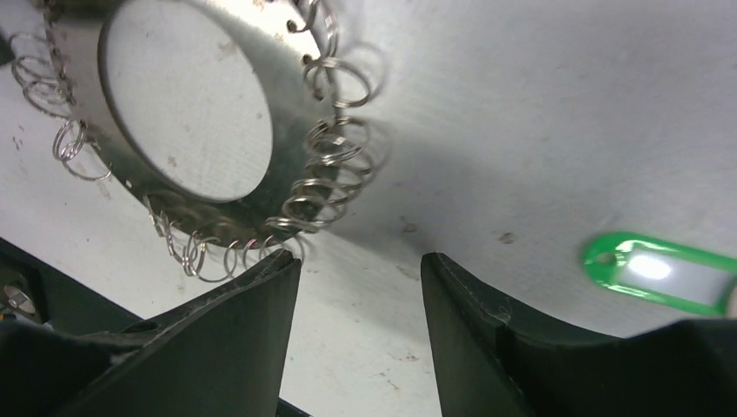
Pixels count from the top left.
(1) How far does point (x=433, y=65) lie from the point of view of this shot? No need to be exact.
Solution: about 12 cm
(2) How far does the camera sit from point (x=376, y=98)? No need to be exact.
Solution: about 13 cm
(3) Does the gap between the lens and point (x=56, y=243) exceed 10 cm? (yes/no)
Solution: yes
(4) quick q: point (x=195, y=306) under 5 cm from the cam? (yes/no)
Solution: no
